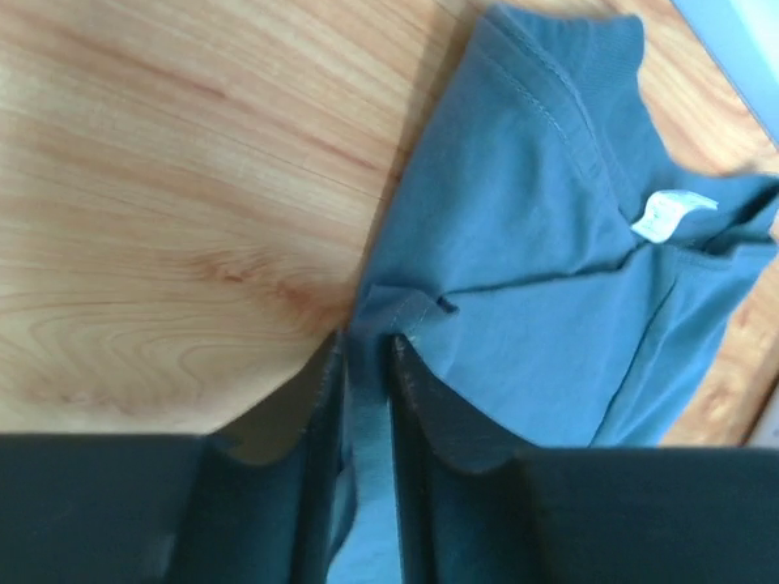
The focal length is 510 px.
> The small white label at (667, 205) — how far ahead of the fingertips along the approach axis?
7.7 cm more.
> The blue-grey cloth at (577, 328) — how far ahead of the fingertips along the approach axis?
3.5 cm more.
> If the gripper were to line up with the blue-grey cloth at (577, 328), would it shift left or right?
The blue-grey cloth at (577, 328)? right.
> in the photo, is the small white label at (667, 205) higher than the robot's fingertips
Yes.
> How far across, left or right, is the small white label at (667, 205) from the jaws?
Approximately 12.4 cm right.
